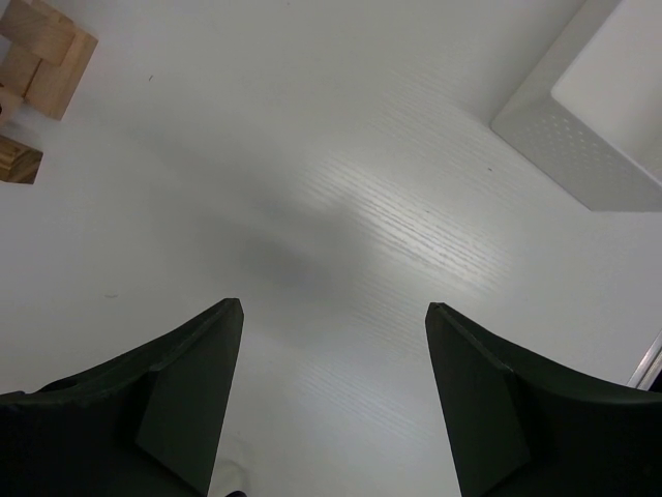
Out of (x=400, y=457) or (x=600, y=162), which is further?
(x=400, y=457)

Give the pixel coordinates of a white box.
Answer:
(590,124)

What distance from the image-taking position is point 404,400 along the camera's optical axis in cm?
36.3

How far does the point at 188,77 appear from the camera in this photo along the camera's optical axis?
335 mm

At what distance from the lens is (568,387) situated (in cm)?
7.2

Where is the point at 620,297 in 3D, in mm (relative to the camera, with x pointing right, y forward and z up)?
(246, 352, -39)

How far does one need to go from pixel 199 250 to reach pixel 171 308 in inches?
2.26

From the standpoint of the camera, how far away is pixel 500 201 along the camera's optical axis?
13.54 inches

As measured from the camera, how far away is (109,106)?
13.30 inches

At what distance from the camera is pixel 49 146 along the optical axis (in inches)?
13.45

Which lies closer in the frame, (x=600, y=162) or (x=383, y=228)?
(x=600, y=162)

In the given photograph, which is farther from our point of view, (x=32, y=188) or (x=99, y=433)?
(x=32, y=188)

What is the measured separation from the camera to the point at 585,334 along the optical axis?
356 millimetres

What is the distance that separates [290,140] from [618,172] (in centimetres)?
24.0

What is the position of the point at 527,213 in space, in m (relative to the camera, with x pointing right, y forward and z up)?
(0.160, 0.345, 0.034)

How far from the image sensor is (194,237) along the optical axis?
34.9 centimetres

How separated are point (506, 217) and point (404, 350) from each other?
0.144 meters

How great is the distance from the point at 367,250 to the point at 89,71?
27.6 centimetres
